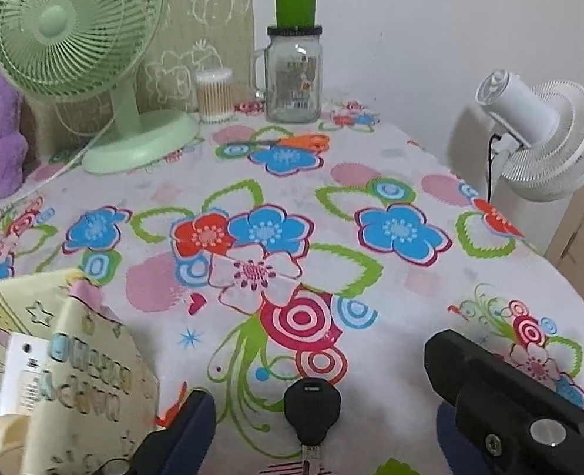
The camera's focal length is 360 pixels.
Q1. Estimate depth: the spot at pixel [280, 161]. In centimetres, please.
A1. Around 40.3 centimetres.

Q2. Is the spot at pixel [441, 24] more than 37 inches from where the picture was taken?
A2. No.

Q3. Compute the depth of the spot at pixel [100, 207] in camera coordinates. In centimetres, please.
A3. Around 35.5 centimetres.

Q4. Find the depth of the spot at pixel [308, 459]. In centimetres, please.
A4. Around 15.8 centimetres.

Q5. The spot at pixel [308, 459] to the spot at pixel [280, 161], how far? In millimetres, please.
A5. Around 316 millimetres.

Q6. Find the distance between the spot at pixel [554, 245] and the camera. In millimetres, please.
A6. Around 1089 millimetres.

